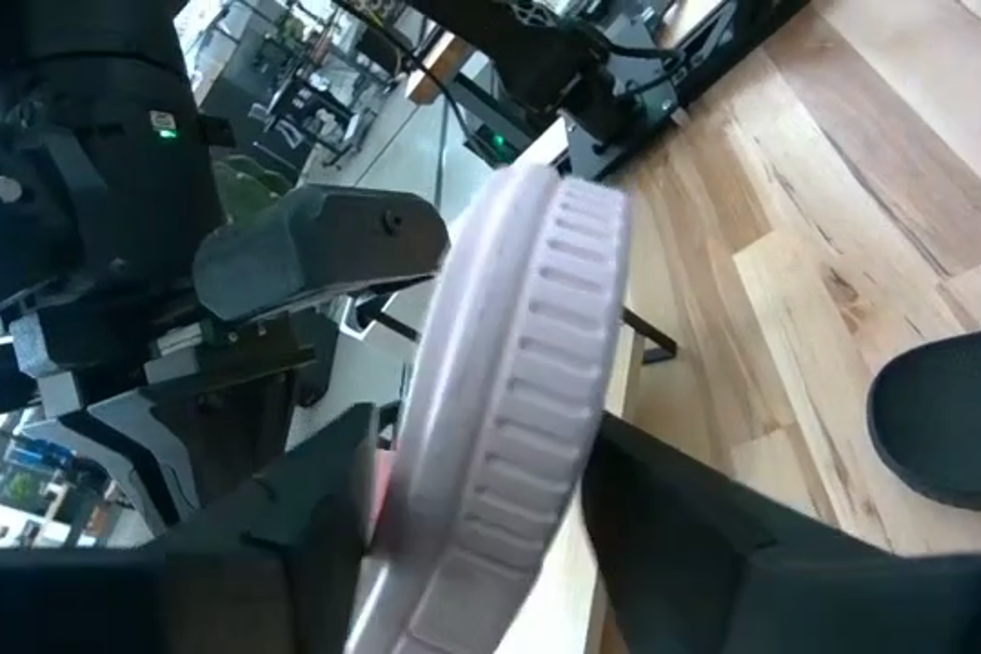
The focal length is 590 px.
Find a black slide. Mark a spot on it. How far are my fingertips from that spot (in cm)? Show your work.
Where the fingertips would meet: pixel (485, 434), depth ≈ 11.0 cm
Black slide: pixel (938, 402), depth ≈ 26.5 cm
Forward = object depth - fingertip depth = 26.5 - 11.0 = 15.5 cm
Right of the fingertips ≈ 22.1 cm
Down from the fingertips ≈ 1.3 cm
Distance = √(forward² + right² + down²) = √(15.5² + 22.1² + 1.3²) = 27.0 cm
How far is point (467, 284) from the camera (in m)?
0.08
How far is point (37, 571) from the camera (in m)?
0.03
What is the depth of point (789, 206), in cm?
41.7
